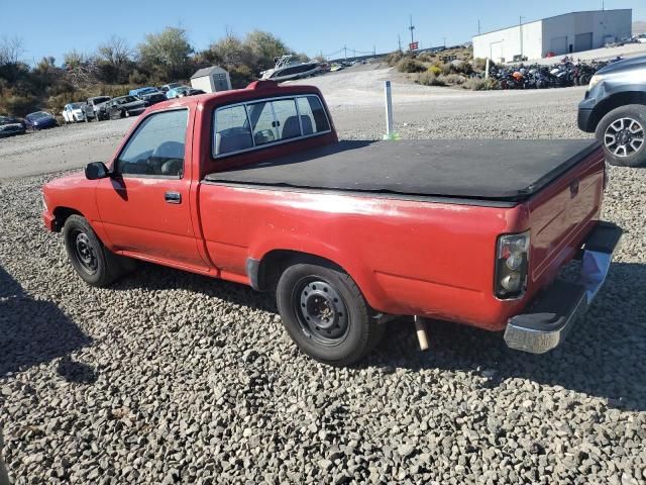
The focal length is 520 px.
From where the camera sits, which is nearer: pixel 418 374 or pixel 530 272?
pixel 530 272

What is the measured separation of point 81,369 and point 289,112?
274cm

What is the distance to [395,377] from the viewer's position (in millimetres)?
3332

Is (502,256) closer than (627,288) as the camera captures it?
Yes

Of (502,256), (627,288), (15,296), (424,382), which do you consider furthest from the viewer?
(15,296)

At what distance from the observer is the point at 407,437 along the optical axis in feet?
9.27

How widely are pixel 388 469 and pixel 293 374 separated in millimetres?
1073

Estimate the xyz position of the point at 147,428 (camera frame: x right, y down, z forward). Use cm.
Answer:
(-106, 113, 313)

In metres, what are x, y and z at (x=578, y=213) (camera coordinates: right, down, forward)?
(1.64, -0.18, 3.31)

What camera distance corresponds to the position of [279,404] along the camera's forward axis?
3219 millimetres

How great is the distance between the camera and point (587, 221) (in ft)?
11.7

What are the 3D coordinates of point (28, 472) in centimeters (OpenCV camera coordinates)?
(-165, 129, 289)

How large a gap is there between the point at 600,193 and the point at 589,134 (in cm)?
750

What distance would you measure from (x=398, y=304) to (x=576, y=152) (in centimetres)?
157

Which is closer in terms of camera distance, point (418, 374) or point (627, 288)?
point (418, 374)

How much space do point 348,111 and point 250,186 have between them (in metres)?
20.4

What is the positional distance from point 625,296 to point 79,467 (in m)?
3.90

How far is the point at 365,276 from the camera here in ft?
9.76

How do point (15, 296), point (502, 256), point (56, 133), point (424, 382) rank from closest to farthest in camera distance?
point (502, 256) → point (424, 382) → point (15, 296) → point (56, 133)

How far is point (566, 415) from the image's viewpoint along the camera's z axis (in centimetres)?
282

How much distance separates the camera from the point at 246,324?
4199mm

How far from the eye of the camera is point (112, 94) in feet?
170

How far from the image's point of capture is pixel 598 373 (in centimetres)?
312
